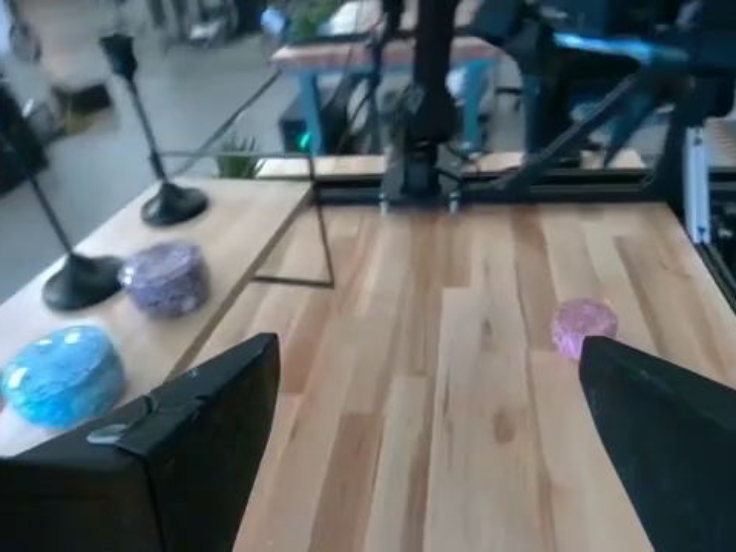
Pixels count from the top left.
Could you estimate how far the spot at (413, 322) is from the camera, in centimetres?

58.0 cm

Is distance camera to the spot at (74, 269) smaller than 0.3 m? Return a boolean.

False

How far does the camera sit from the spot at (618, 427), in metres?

0.090 m

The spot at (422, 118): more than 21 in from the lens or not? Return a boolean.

True

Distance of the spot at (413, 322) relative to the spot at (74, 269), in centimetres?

34.4 cm

